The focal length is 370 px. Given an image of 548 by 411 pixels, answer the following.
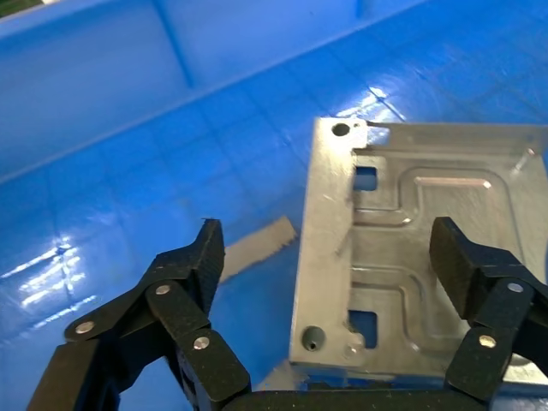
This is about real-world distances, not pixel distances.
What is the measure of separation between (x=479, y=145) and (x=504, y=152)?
1.4 cm

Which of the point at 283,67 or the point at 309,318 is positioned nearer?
the point at 309,318

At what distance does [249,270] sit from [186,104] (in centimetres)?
14.7

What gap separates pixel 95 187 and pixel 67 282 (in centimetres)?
6.6

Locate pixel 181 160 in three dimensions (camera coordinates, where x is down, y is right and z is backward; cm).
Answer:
(-3.0, -6.2, -25.6)

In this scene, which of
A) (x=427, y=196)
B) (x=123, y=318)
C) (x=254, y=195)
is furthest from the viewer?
(x=254, y=195)

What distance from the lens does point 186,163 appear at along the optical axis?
0.25m

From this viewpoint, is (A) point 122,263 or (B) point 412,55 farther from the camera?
(B) point 412,55

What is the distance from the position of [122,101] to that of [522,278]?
0.26 meters

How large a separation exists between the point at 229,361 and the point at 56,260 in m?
0.18

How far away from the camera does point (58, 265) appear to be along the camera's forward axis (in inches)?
8.83

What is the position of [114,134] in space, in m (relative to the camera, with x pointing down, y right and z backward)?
(-0.052, -0.115, -0.278)

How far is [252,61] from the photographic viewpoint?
0.933 feet

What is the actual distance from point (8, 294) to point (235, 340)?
0.14 m

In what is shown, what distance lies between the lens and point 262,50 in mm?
281

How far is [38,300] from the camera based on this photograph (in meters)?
0.21

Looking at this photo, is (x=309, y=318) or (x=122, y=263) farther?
(x=122, y=263)

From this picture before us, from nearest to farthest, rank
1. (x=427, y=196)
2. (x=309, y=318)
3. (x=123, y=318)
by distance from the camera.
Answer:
1. (x=123, y=318)
2. (x=309, y=318)
3. (x=427, y=196)

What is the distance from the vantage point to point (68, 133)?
0.26 meters

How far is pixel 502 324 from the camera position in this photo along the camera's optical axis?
8.9 centimetres

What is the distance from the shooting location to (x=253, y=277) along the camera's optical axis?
0.20m

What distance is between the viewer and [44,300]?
0.699ft

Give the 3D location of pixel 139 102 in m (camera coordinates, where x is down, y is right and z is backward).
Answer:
(-0.073, -0.094, -0.270)
